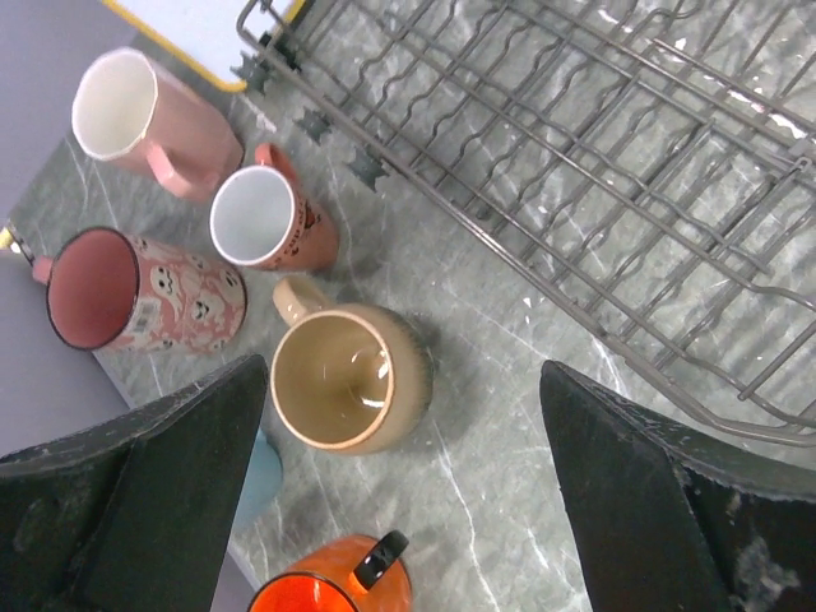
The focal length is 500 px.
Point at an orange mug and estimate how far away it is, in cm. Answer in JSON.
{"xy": [355, 574], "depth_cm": 29.8}
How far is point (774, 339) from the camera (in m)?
0.304
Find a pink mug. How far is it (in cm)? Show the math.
Position in the image: (117, 107)
Endpoints: (123, 168), (186, 86)
Apparent size = sqrt((186 - 123)**2 + (168 - 86)**2) = 103 px
Physical size ~ 7.9 cm
Distance from the camera = focal length * physical size / apparent size = 500 * 7.9 / 103 = 38.3 cm
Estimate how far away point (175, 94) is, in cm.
36.6
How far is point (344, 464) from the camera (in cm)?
38.9
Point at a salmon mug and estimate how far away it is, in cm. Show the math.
Position in the image: (264, 223)
Endpoints: (232, 175), (298, 269)
Apparent size = sqrt((298 - 232)**2 + (269 - 175)**2) = 115 px
Physical size ~ 7.9 cm
Distance from the camera = focal length * physical size / apparent size = 500 * 7.9 / 115 = 34.3 cm
